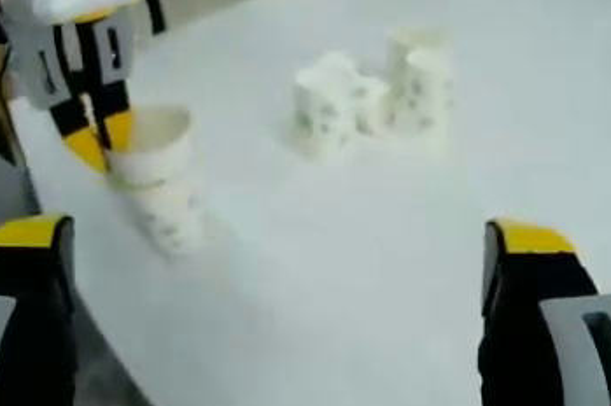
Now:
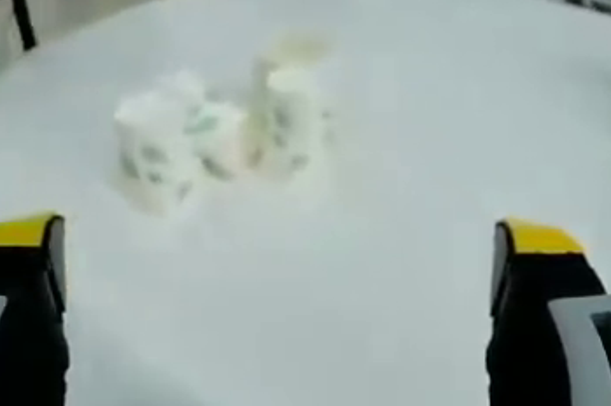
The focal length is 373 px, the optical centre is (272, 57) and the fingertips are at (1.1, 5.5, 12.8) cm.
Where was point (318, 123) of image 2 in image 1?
[441, 94]
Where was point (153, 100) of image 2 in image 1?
[321, 70]
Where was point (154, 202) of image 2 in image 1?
[319, 148]
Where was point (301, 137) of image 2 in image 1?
[429, 104]
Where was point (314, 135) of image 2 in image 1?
[438, 104]
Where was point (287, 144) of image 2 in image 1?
[418, 109]
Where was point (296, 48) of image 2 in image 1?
[416, 35]
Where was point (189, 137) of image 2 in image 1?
[350, 100]
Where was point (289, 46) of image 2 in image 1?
[410, 33]
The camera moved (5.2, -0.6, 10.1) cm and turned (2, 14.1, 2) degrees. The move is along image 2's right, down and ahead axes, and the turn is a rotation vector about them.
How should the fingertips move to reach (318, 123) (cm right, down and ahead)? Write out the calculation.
In image 1: (441, 94)
Lens distortion: too large to triangulate
Depth by eye ≈ 29.5 cm
Right of the camera = (x - centre x) * depth / focal length = (318 - 272) * 29.5 / 373 = 3.6 cm
Down from the camera = (y - centre y) * depth / focal length = (123 - 57) * 29.5 / 373 = 5.2 cm
Offset = (right, down, depth) - fingertips = (3.6, 5.2, 29.5) - (1.1, 5.5, 12.8) = (2.5, -0.3, 16.7) cm
Between the fingers? no
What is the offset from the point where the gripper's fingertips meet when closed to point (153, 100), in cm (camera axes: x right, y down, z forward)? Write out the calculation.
In image 1: (321, 70)
Lens distortion: too large to triangulate
Depth by eye ≈ 28.2 cm
Right of the camera ≈ -9.4 cm
Down from the camera ≈ 3.4 cm
Offset = (right, down, depth) - fingertips = (-9.4, 3.4, 28.2) - (1.1, 5.5, 12.8) = (-10.5, -2.1, 15.4) cm
Between the fingers? no
